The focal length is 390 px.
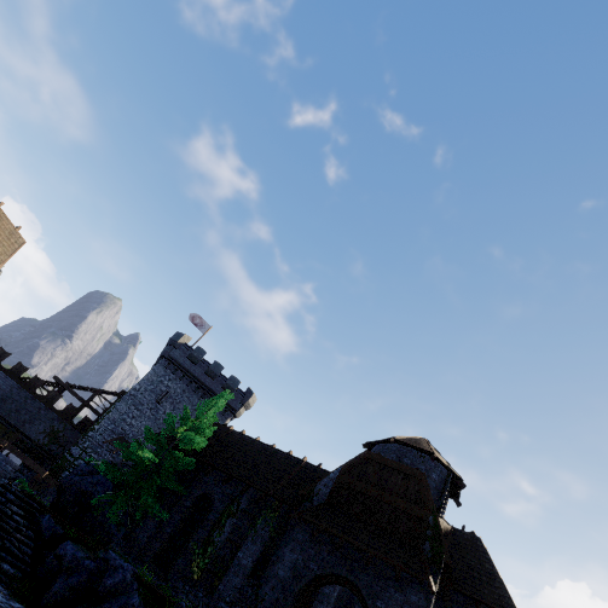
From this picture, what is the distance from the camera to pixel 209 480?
23.0 metres

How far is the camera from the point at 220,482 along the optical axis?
22739 mm

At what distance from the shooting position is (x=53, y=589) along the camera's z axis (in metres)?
13.1

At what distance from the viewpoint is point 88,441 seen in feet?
121

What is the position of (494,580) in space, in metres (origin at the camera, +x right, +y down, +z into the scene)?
(8.56, 12.40, 16.63)

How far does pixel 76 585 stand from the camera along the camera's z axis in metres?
13.3

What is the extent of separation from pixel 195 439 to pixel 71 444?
2352 cm

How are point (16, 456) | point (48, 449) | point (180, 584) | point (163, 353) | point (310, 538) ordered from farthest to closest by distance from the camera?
point (163, 353), point (48, 449), point (16, 456), point (180, 584), point (310, 538)

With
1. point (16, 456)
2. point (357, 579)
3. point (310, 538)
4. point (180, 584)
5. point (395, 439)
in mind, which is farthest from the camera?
point (16, 456)

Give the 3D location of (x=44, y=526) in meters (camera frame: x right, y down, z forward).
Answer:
(-10.24, 8.87, 16.11)

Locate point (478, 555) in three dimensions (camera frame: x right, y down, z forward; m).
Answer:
(8.39, 12.12, 17.94)

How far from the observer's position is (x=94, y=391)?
141 ft

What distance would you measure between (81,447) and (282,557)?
2785cm

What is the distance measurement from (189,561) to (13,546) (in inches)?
334

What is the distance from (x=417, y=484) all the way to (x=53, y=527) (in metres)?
15.4

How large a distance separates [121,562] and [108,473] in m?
6.68

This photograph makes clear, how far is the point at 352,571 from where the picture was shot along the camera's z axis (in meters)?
15.4

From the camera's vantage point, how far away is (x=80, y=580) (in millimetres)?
13405

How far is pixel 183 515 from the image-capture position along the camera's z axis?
71.1ft

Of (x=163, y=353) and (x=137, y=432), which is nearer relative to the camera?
(x=137, y=432)

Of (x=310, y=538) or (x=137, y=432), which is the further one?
(x=137, y=432)

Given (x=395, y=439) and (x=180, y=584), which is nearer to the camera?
(x=180, y=584)

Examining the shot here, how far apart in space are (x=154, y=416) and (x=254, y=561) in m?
24.6
